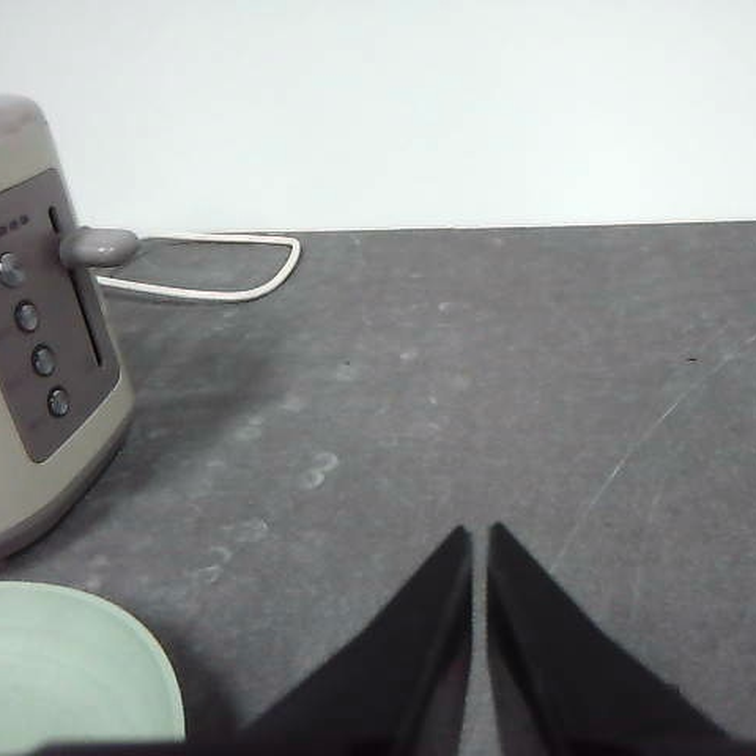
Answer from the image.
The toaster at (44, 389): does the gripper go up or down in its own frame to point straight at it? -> The gripper should go down.
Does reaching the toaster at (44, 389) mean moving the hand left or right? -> It's left for the toaster at (44, 389).
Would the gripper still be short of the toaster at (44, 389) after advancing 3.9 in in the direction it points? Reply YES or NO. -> YES.
